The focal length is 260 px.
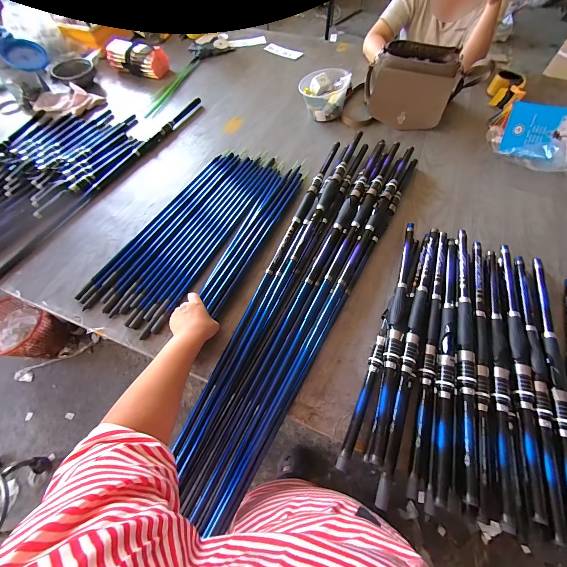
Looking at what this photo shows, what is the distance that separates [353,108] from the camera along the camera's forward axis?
36.21 inches

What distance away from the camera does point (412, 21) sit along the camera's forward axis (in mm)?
1076

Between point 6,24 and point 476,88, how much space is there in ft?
5.990

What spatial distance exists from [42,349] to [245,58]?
154.3cm

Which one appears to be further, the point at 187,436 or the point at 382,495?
the point at 187,436

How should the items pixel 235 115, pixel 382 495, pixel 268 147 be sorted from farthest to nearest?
pixel 235 115 → pixel 268 147 → pixel 382 495

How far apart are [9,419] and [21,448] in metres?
0.142

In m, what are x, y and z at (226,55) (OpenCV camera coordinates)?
(-0.244, -0.980, 1.132)

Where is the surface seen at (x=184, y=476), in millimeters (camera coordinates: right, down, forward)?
(-163, 317, 434)

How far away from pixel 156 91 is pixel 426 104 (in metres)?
0.983

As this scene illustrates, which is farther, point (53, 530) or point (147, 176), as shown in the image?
point (147, 176)

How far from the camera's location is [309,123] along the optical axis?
3.015 ft

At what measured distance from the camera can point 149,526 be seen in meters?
0.204

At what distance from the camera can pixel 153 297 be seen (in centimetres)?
59.4

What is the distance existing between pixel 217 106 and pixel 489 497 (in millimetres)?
1246

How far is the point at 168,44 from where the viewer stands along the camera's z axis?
1.174m

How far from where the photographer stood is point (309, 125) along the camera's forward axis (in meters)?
0.912

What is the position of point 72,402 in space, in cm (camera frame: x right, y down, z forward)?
(-94.1, 53.0, 118.0)

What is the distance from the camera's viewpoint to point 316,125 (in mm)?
905

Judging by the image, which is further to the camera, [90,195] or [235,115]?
[235,115]

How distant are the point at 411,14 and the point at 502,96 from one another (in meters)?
0.513

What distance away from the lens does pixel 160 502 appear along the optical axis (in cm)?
23.8

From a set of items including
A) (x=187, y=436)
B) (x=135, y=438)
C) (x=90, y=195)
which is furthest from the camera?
(x=90, y=195)
